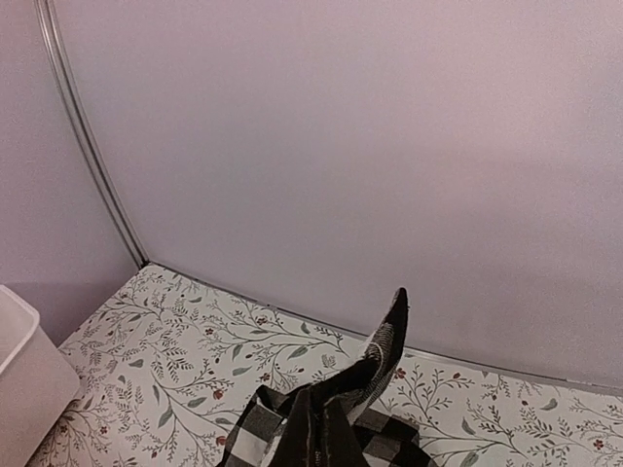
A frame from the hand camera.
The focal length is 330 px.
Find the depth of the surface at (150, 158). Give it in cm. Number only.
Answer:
51.3
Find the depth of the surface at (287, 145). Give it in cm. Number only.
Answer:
36.5
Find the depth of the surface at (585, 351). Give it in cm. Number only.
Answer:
30.4
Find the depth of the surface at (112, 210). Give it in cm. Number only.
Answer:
66.4
